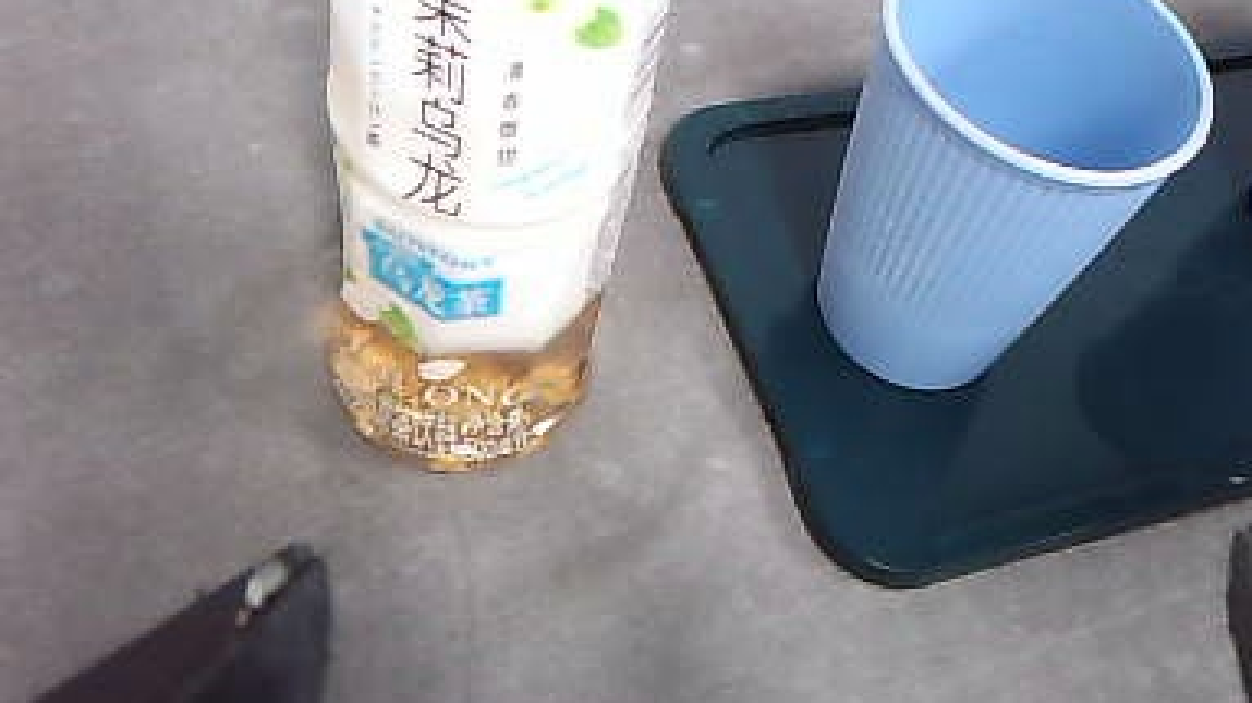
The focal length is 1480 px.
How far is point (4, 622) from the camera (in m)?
0.321
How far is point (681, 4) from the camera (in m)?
0.490
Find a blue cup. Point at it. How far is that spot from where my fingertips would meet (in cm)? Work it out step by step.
Where the fingertips would meet: pixel (794, 581), depth: about 12.3 cm
Blue cup: pixel (1037, 93), depth: about 39.8 cm
Forward = object depth - fingertip depth = 39.8 - 12.3 = 27.5 cm
Right of the fingertips: about 6.8 cm
Down from the fingertips: about -6.5 cm
Total distance = sqrt(forward^2 + right^2 + down^2) = sqrt(27.5^2 + 6.8^2 + (-6.5)^2) = 29.1 cm
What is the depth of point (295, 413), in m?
0.366
